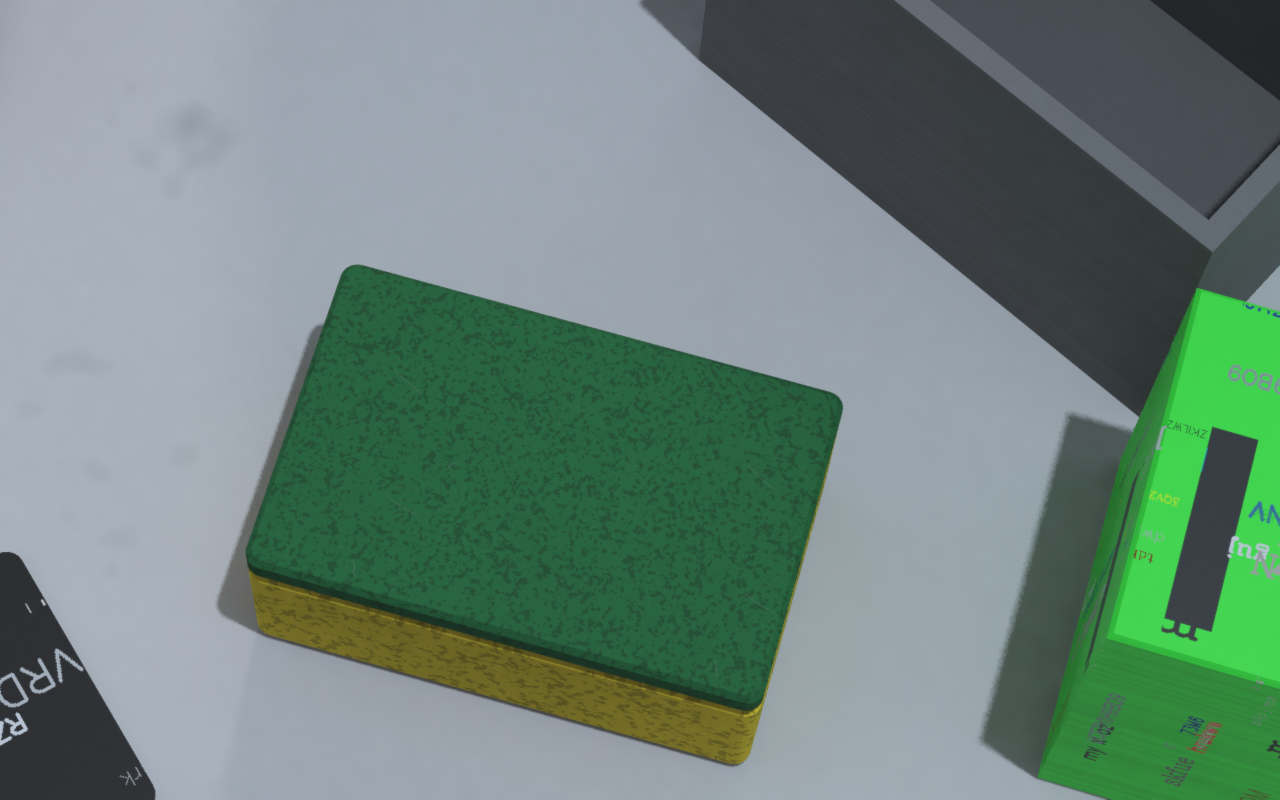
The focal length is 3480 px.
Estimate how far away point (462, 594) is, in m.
0.571
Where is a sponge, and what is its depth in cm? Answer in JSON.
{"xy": [542, 512], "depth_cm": 57.8}
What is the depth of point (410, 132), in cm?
64.5
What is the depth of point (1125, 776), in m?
0.587
